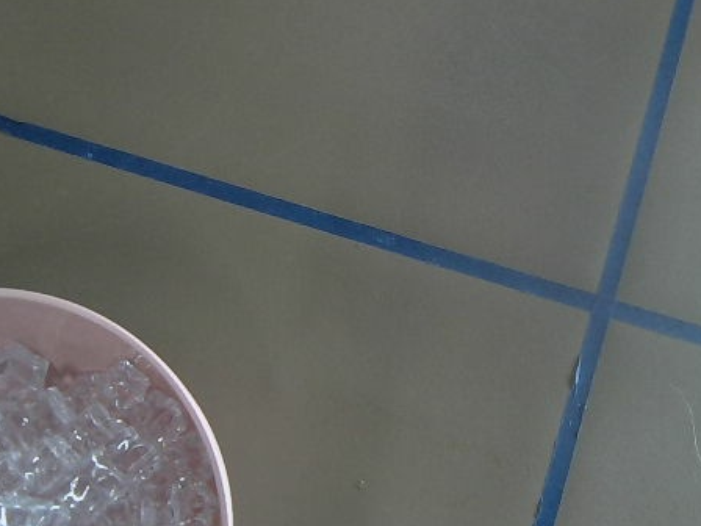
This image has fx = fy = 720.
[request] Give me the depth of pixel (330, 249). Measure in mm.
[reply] 391
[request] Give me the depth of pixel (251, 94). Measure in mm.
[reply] 408
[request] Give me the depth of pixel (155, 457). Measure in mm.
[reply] 337
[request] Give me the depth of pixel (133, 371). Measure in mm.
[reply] 346
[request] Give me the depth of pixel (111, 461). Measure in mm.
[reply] 336
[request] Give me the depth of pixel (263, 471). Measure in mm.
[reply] 373
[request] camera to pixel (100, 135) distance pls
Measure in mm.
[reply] 408
